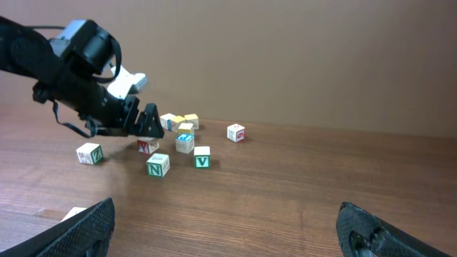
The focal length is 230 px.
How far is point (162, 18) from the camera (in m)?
0.560
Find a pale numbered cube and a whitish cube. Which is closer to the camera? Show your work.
Pale numbered cube: at (202, 156), depth ≈ 43.3 cm
Whitish cube: at (184, 139), depth ≈ 48.3 cm
Depths: 43.3 < 48.3
Closer: pale numbered cube
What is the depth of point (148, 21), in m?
0.569
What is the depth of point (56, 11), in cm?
59.1
